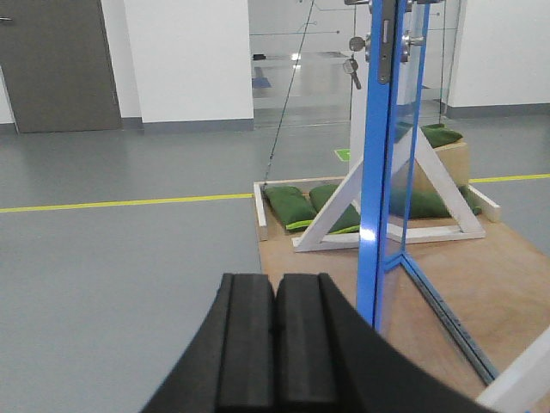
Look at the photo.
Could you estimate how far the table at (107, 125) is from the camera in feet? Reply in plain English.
I can't find the table in this picture.
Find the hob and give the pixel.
There isn't a hob in this view.
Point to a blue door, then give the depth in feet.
(375, 173), 2.9ft
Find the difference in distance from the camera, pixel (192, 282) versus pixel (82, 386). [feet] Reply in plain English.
Pixel (192, 282) is 1.5ft farther back.
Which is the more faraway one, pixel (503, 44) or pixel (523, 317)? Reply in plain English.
Pixel (503, 44) is more distant.
